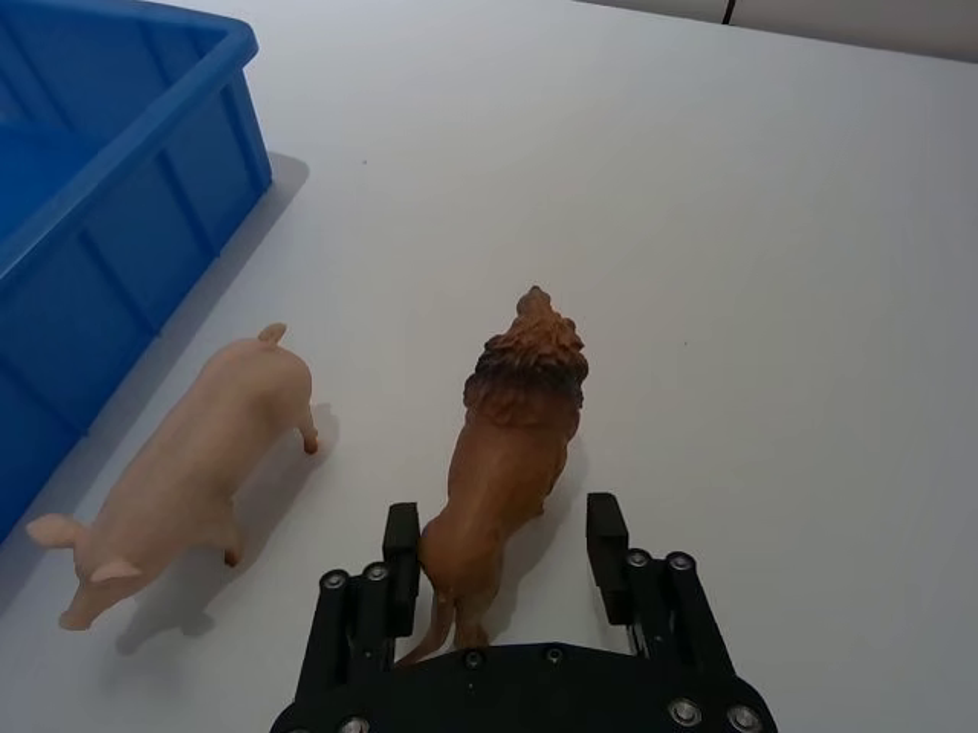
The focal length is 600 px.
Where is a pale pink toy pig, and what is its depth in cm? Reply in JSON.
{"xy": [168, 504], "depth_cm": 15.6}
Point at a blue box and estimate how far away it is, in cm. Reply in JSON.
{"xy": [133, 159], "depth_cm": 20.0}
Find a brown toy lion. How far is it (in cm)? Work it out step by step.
Location: (524, 397)
Edge pixels: (450, 470), (546, 497)
Span in the image = sqrt((546 - 450)^2 + (497 - 470)^2) = 100 px
Physical span ≈ 2.7 cm
Depth = focal length * physical span / span in the image = 600 * 2.7 / 100 = 16.2 cm
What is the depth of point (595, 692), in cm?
10.2
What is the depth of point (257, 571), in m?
0.19
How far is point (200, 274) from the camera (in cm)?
26.0
